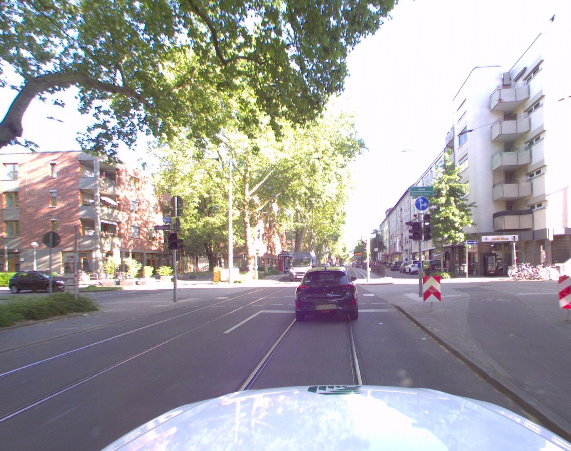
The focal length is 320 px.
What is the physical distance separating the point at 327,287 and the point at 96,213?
3548 centimetres

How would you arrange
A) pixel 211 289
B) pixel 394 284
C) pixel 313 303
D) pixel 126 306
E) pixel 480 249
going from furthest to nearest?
1. pixel 480 249
2. pixel 211 289
3. pixel 394 284
4. pixel 126 306
5. pixel 313 303

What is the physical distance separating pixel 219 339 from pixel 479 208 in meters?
28.6

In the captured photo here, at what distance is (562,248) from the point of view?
2342cm

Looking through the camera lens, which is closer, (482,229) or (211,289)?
(211,289)

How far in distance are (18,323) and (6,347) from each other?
9.68ft

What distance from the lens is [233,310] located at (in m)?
11.3

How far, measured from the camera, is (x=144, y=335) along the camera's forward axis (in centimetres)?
773

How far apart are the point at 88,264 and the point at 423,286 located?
6026cm

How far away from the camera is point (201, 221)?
4838 centimetres

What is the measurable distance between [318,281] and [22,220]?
135ft

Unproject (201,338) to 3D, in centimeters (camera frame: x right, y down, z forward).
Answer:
(-172, 237, 694)

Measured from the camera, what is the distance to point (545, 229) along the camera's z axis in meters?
22.9

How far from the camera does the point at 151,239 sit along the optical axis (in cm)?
4635

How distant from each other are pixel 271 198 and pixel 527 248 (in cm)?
2330

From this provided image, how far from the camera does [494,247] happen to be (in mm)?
28890

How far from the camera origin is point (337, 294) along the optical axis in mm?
8015

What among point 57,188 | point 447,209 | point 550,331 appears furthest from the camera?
point 57,188

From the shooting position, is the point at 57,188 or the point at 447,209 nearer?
the point at 447,209

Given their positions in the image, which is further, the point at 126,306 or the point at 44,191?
the point at 44,191

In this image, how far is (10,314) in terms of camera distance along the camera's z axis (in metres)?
9.77

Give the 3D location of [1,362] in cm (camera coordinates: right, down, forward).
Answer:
(-484, 238, 611)

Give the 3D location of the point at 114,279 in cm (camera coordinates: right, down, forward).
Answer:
(-1431, 471, 2973)
